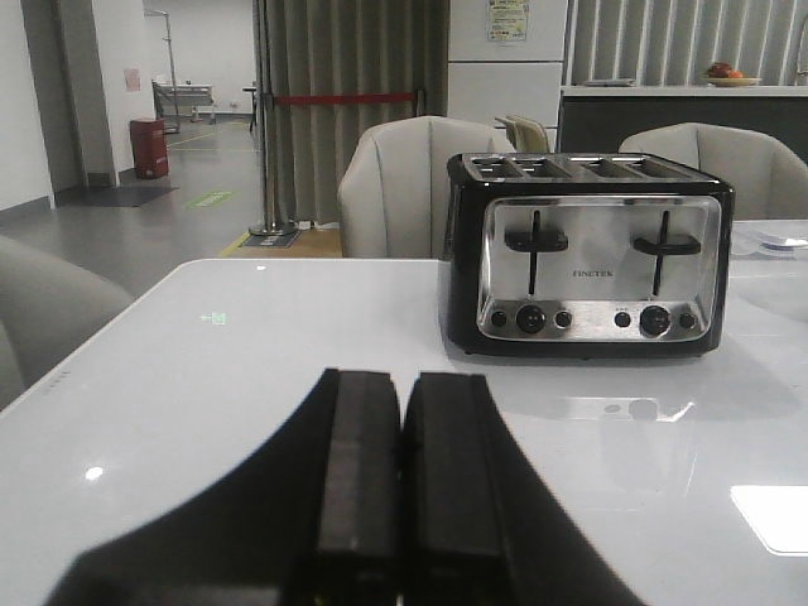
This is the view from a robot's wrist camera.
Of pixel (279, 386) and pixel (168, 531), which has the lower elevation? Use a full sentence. The one that's lower is pixel (279, 386).
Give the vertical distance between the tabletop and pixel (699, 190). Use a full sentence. Relative to the tabletop, the height of pixel (699, 190) is 16.9 cm.
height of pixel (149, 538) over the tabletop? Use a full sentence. Pixel (149, 538) is 22.3 cm above the tabletop.
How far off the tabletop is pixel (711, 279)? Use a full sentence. Relative to the tabletop, the height of pixel (711, 279) is 8.8 cm.
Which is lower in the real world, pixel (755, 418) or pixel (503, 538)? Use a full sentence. Of pixel (755, 418) and pixel (503, 538), pixel (755, 418) is lower.
